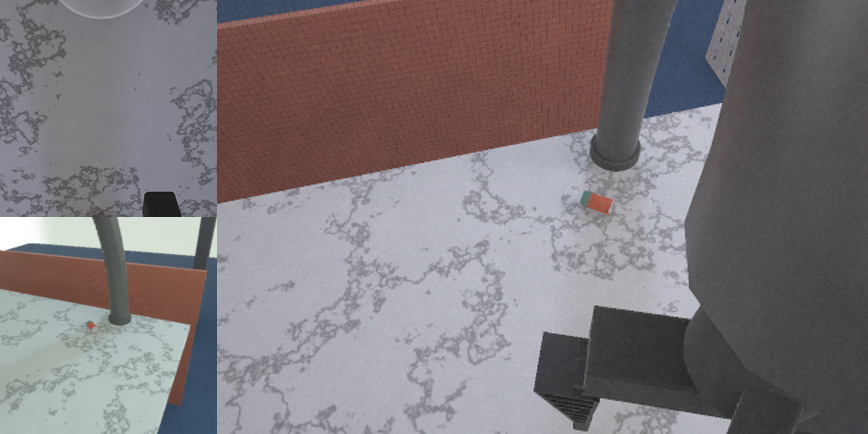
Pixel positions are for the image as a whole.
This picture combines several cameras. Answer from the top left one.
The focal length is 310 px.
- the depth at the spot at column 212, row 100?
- 467 millimeters
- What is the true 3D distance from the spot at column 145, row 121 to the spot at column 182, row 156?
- 90 millimeters
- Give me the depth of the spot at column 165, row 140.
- 496 millimeters
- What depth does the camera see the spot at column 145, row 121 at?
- 478 millimeters
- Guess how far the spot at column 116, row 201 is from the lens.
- 552 millimeters
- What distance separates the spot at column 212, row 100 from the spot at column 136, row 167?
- 159 millimeters
